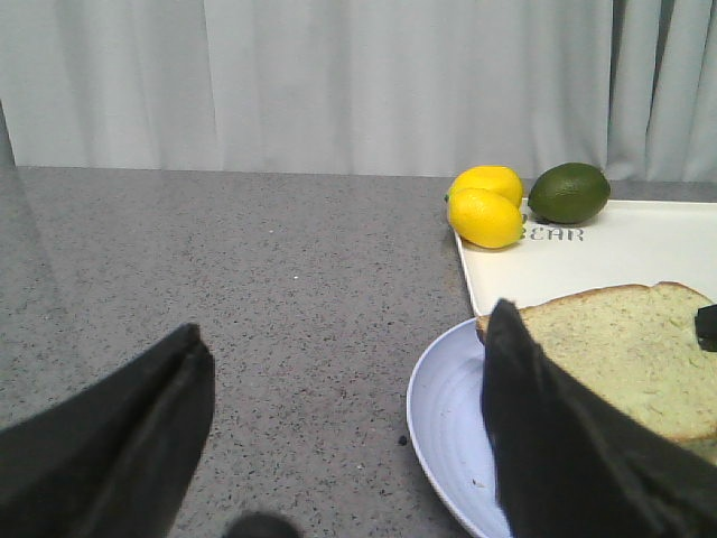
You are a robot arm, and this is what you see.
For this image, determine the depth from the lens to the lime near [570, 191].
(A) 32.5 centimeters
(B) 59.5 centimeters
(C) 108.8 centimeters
(B)
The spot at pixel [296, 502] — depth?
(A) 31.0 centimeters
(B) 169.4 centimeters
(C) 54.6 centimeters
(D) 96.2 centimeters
(A)
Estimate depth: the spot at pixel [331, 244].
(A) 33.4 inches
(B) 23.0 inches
(B)
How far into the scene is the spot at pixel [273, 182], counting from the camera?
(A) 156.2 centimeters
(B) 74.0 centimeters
(B)
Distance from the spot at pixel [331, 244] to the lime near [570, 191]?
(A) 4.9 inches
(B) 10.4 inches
(B)
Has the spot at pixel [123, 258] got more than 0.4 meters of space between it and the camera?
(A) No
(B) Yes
(B)
